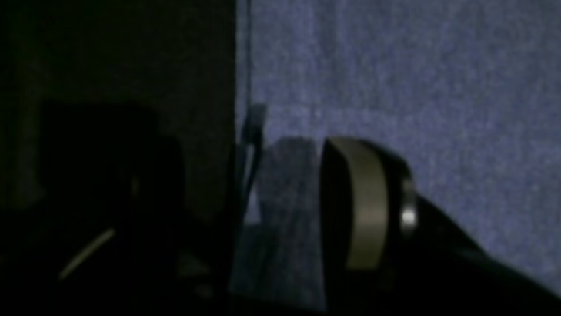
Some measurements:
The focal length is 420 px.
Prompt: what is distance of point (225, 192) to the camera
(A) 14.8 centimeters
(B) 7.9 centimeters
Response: (A) 14.8 centimeters

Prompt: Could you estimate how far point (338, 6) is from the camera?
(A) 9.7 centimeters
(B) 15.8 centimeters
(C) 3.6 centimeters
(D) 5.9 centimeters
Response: (B) 15.8 centimeters

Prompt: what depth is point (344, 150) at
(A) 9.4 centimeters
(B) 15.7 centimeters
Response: (A) 9.4 centimeters

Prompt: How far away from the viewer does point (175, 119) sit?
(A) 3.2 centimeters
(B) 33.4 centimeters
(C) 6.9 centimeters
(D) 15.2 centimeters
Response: (D) 15.2 centimeters

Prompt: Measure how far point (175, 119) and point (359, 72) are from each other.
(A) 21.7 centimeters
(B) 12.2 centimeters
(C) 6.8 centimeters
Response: (C) 6.8 centimeters

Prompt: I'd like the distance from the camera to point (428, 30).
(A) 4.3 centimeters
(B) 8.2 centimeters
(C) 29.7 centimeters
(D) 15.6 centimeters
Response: (D) 15.6 centimeters

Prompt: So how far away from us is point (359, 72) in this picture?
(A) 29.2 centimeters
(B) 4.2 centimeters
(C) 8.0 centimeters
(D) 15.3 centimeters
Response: (D) 15.3 centimeters

